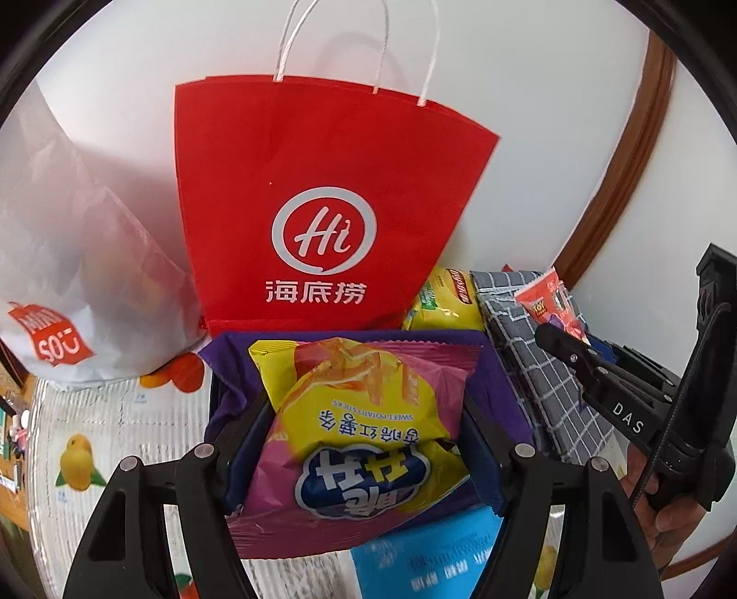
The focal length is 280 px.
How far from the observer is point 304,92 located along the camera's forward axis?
0.411 ft

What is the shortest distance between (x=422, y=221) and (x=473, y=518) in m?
0.26

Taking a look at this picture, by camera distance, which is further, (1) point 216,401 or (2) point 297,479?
(1) point 216,401

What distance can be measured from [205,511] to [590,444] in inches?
18.31

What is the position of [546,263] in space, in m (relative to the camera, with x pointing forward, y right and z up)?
(0.550, 0.422, 0.132)

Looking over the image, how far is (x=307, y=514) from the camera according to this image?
0.238ft

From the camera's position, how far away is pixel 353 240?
22.7 cm

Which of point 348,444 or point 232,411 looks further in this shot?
point 232,411

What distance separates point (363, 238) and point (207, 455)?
0.649 ft

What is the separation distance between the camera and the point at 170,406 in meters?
0.23

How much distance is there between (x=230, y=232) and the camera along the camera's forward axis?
0.630 ft

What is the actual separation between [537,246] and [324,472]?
1.961 ft

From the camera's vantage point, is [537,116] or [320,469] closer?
[320,469]

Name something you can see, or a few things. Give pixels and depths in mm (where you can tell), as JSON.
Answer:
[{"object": "fruit-print tablecloth", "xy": [92, 443]}, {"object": "white Miniso bag", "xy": [69, 258]}, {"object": "red Hi paper bag", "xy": [323, 208], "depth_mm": 197}, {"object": "blue pack", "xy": [429, 562]}]

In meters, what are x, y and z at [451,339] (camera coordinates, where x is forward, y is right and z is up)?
(0.351, 0.112, -0.024)

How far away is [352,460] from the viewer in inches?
3.01

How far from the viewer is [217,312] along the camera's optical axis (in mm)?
253

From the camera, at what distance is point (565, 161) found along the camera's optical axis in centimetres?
34.2
